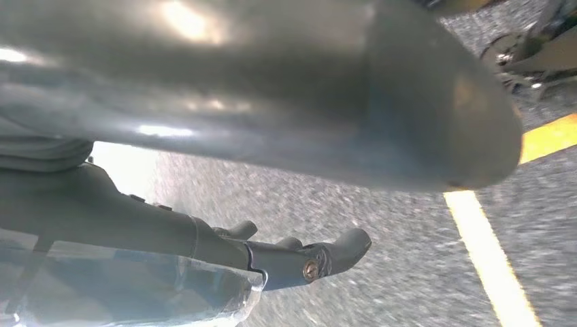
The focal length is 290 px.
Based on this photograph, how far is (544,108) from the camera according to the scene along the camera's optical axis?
0.496 metres

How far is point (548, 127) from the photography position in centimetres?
49.1

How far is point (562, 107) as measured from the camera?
18.93 inches

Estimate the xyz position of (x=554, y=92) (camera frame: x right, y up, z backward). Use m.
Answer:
(0.450, 0.125, -0.489)

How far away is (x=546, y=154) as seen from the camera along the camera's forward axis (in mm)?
491

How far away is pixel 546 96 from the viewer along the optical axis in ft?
1.627

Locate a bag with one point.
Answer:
(136, 293)

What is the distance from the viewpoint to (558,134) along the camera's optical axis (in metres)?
0.482

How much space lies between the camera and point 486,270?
54.3 cm

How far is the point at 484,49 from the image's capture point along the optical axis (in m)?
0.551

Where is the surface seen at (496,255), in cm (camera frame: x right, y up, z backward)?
(38.5, -16.2, -53.5)
